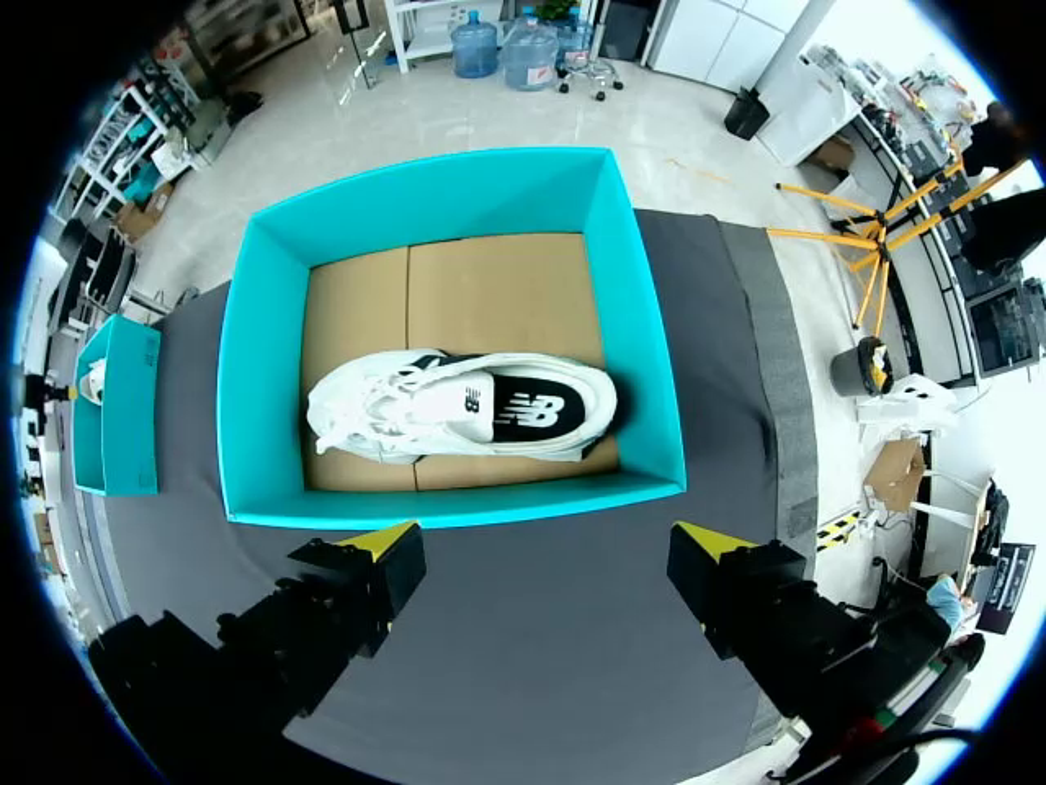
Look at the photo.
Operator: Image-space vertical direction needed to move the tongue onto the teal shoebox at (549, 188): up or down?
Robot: up
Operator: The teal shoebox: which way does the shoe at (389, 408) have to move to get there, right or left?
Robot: right
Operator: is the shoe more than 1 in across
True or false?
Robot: true
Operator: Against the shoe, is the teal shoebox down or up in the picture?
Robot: up
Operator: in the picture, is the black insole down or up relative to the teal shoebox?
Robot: down
